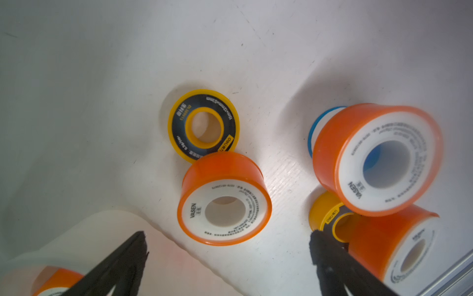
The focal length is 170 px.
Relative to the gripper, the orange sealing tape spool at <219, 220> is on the left.
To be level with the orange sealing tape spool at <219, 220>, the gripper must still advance 3 cm.
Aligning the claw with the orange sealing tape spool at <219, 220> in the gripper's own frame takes 1 cm left and 2 cm down.
